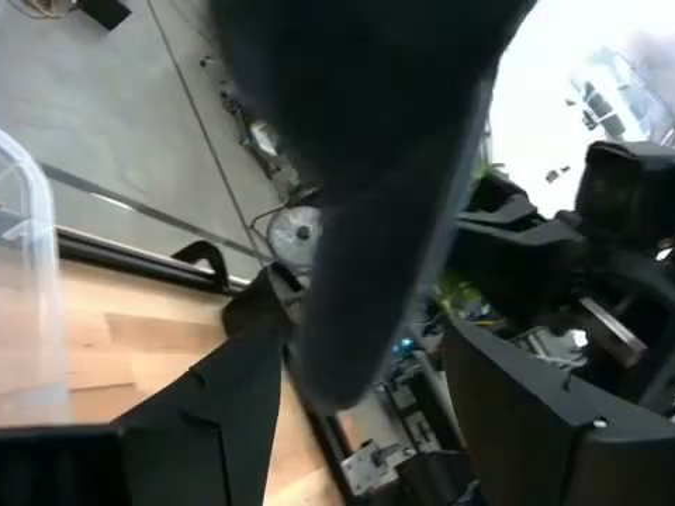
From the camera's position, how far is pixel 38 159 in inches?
69.45

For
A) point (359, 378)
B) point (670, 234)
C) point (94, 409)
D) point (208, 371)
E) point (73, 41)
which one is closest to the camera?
point (208, 371)

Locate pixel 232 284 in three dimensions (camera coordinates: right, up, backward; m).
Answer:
(-0.154, -0.046, -0.664)

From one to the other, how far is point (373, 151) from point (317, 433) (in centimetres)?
68.0

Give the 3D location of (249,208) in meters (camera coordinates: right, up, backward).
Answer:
(-0.668, 0.334, -3.442)

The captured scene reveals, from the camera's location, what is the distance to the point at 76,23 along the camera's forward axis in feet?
8.777

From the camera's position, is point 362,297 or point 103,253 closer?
point 362,297

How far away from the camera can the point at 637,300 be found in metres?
0.218

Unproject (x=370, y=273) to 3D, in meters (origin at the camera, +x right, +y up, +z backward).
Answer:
(0.007, -0.004, -0.094)

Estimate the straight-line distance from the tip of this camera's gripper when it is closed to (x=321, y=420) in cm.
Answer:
63.1

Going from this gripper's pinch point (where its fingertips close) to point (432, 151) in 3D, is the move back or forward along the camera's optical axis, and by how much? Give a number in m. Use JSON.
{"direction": "back", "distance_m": 0.031}

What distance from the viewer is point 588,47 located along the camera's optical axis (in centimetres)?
348.4

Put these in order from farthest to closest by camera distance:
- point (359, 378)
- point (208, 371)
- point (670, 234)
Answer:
point (670, 234)
point (359, 378)
point (208, 371)

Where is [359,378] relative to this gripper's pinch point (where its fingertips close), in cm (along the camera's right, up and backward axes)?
(-0.2, -1.1, -0.2)

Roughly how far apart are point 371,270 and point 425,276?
0.038 feet

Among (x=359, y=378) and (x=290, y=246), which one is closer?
(x=359, y=378)

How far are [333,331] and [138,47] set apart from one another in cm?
382.2

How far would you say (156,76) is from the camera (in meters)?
3.313

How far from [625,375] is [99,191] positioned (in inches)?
85.58

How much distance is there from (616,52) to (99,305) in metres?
4.058

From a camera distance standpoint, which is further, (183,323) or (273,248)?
(273,248)

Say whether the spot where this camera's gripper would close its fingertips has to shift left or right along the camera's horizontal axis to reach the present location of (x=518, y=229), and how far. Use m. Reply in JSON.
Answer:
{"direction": "right", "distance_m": 0.099}

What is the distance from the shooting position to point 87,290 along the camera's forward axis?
426 millimetres

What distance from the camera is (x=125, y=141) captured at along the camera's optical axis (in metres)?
2.444

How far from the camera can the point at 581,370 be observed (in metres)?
0.229

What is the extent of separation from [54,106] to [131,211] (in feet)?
1.907

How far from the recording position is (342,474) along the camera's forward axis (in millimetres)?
664
